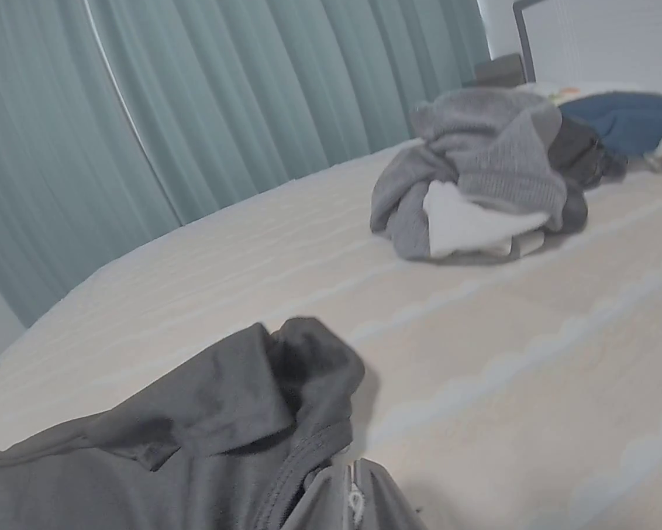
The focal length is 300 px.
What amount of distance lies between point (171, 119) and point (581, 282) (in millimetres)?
1601

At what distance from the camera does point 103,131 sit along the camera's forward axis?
1.26 metres

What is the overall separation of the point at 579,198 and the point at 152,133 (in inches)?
63.72

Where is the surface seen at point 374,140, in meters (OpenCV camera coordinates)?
(0.203, -0.599, 1.421)

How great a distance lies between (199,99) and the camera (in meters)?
1.26

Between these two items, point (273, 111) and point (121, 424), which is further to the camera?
point (273, 111)

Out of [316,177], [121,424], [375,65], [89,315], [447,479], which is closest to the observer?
[447,479]

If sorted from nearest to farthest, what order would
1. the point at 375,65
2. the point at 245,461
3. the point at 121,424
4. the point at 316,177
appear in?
the point at 245,461 < the point at 121,424 < the point at 316,177 < the point at 375,65

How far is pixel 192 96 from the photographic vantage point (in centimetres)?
125.5

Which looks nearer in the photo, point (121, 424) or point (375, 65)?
point (121, 424)

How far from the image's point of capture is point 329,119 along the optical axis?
136.2 cm

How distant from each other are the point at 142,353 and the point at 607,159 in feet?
1.99

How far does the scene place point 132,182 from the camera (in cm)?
138.4

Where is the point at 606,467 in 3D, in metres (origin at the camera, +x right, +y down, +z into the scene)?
(0.112, 0.077, 0.077)

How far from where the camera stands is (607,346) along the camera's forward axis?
0.12 m

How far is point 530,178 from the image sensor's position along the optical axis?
7.81 inches

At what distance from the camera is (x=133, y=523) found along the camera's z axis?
10.9cm

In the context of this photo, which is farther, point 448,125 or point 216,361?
point 448,125

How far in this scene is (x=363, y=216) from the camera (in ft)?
1.44

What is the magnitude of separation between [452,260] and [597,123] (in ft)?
1.03

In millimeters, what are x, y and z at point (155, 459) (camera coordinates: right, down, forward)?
(-109, 114, 146)

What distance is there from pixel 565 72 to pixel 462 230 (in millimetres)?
1138

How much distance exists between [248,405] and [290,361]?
38 millimetres
